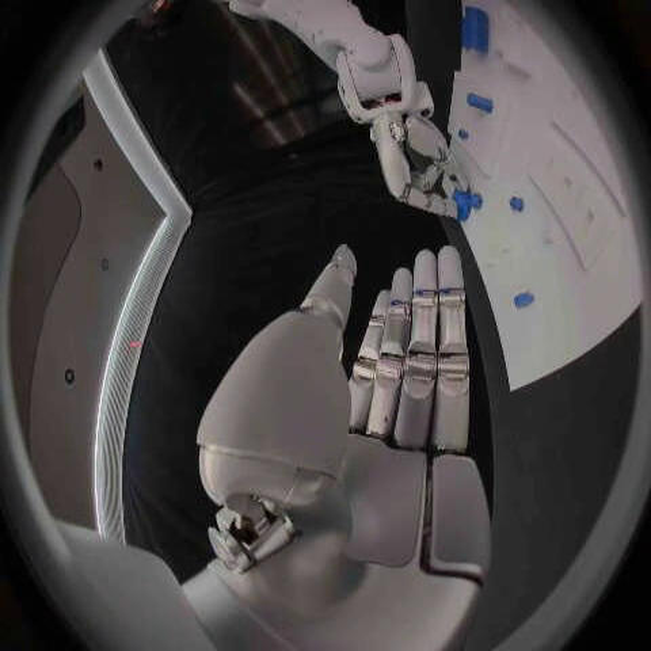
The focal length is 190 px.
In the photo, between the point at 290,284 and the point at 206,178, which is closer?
the point at 290,284

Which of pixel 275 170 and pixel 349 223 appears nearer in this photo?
pixel 349 223

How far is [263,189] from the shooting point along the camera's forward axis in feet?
4.149

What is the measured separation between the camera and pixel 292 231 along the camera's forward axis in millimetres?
985

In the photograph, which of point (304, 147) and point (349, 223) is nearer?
point (349, 223)

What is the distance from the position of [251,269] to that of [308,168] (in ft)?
2.903

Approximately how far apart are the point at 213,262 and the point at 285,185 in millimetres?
708

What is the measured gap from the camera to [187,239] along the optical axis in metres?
1.158

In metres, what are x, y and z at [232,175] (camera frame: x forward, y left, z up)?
(1.250, 0.827, 1.030)

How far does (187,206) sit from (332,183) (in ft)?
3.744

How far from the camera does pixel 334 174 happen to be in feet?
3.901

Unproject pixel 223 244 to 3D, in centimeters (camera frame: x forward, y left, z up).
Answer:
(106.3, 70.6, 43.1)

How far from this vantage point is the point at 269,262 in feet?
3.029

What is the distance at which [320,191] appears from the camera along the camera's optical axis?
3.628 ft

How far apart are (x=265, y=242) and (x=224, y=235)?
389 millimetres

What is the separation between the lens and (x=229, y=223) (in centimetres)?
115.2

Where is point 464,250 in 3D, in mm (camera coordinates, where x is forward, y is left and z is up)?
(293, -268, 119)

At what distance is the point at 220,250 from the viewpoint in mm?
1043

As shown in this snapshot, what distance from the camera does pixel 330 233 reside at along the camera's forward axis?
921mm

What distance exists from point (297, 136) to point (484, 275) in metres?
1.535

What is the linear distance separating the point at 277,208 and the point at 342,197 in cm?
43.7
